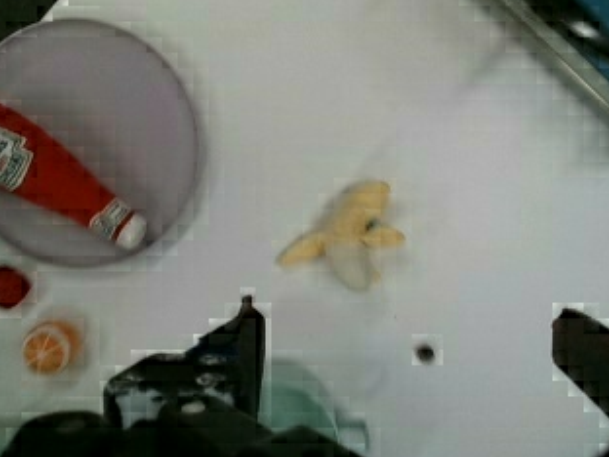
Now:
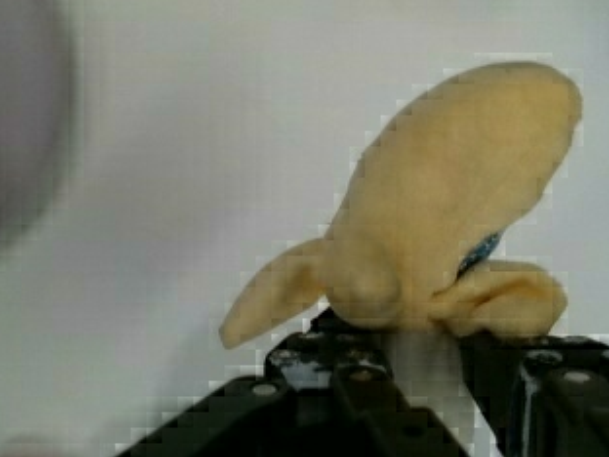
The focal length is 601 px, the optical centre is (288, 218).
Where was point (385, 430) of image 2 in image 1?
on the gripper
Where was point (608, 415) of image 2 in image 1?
on the gripper
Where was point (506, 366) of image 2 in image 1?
on the gripper
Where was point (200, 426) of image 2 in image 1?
on the gripper
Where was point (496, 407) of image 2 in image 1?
on the gripper
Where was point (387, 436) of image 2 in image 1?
on the gripper
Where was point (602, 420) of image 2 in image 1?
on the gripper
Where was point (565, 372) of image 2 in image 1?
on the gripper
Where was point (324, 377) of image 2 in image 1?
on the gripper
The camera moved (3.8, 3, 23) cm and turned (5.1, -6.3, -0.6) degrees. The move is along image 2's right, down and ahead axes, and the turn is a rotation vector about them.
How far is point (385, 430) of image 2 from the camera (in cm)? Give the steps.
In image 1: it moves with the camera, so can't triangulate
Depth by eye ~ 8.7 cm
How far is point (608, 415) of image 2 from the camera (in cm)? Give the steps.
In image 1: it moves with the camera, so can't triangulate
Depth by eye ~ 9.4 cm
